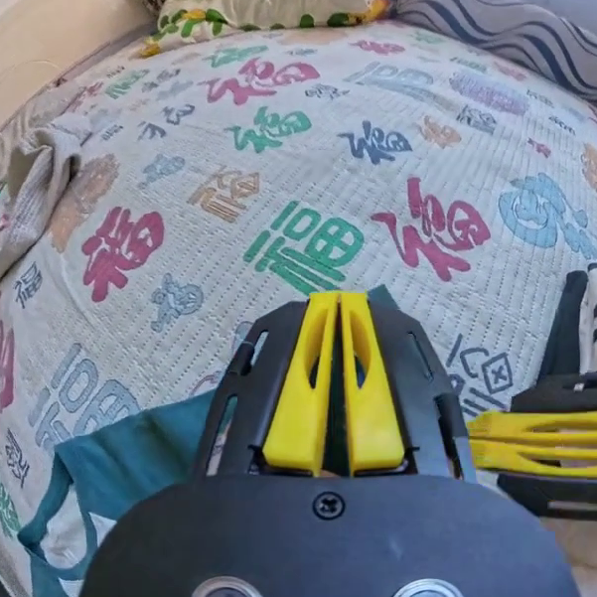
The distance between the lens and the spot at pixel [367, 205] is 274 mm.
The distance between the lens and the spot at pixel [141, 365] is 241 mm.
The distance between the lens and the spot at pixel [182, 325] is 250 mm.
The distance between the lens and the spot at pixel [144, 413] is 216 mm.
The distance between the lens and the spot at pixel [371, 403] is 73 mm.
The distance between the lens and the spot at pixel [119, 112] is 476 mm.
